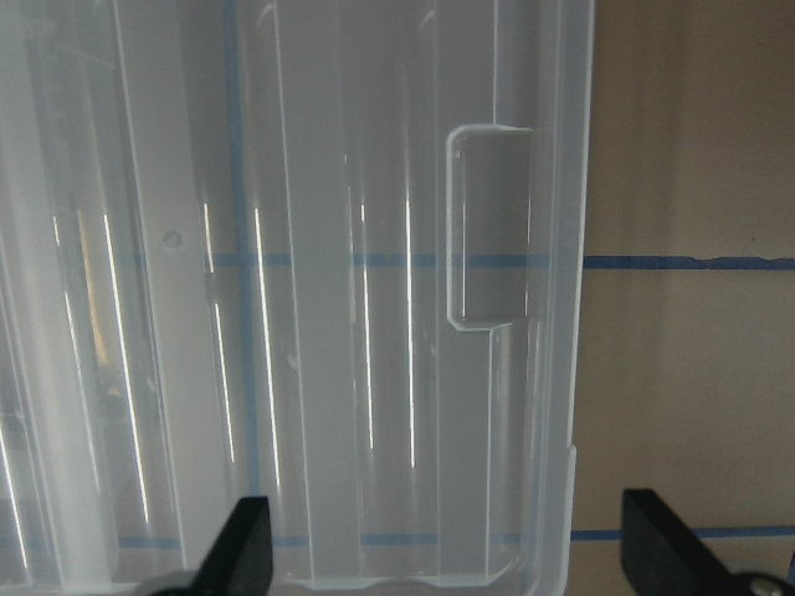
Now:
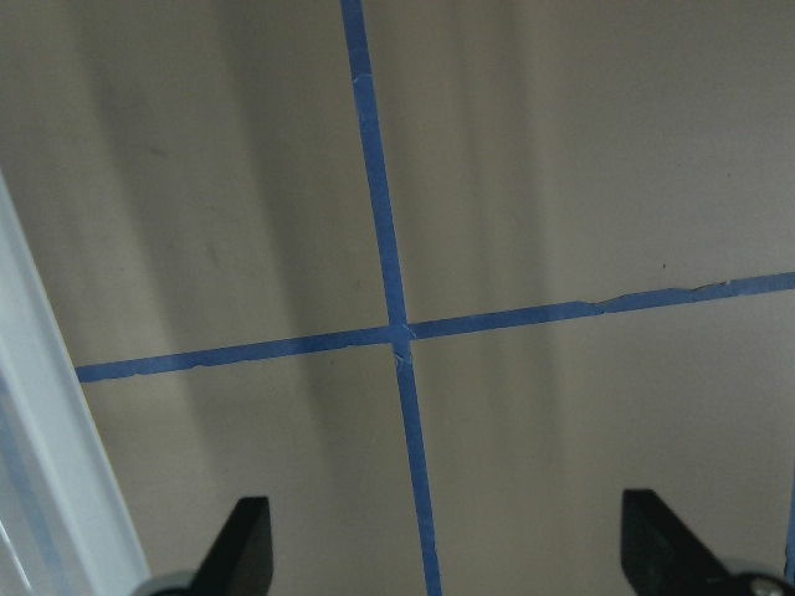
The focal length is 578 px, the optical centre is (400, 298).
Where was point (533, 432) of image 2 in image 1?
[639, 355]
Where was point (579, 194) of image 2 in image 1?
[704, 177]
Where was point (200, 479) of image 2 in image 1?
[383, 358]
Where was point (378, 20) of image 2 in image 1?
[592, 35]
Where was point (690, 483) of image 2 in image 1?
[745, 414]
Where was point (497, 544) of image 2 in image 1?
[595, 446]
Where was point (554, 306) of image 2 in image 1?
[672, 258]
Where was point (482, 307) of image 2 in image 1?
[622, 251]
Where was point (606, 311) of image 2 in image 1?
[708, 267]
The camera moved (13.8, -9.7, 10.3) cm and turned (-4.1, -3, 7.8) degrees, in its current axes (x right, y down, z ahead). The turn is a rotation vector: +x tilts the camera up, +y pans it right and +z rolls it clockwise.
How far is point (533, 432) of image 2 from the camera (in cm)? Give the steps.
Same point in image 1: (639, 355)
Lens distortion: small
Without the rotation = (639, 355) rotated by (4.1, 3, -7.8) degrees = (677, 279)
Shift in y = 279 - 432 = -153 px
Pixels from centre = 279 - 298 = -19 px
Depth = (focal length · move down - pixels from centre · move ahead) / shift = (578 · (-9.7) - (-19) · 10.3) / (-153) = (-5606.6 - (-195.7)) / (-153) = -5410.9 / (-153) = 35.4 cm
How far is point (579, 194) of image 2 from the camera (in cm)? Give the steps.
Same point in image 1: (704, 177)
Lens distortion: small
Without the rotation = (704, 177) rotated by (4.1, 3, -7.8) degrees = (727, 84)
Shift in x = 727 - 579 = 148 px
Pixels from centre = 727 - 400 = 327 px
Depth = (focal length · move right - pixels from centre · move ahead) / shift = (578 · 13.8 - 327 · 10.3) / 148 = (7976.4 - 3368.1) / 148 = 4608.3 / 148 = 31.1 cm
